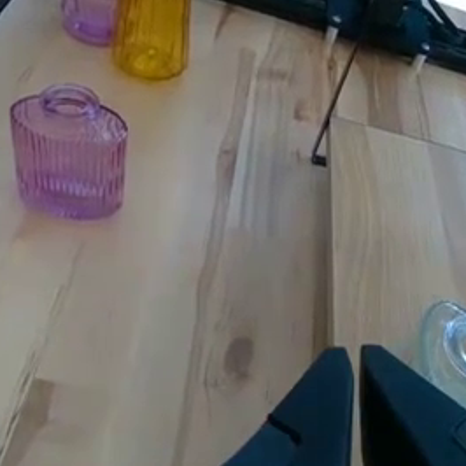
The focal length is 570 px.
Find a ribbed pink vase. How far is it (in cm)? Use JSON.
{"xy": [69, 132], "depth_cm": 34.0}
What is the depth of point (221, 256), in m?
0.403
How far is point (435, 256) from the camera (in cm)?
39.9
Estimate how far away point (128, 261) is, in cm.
37.7
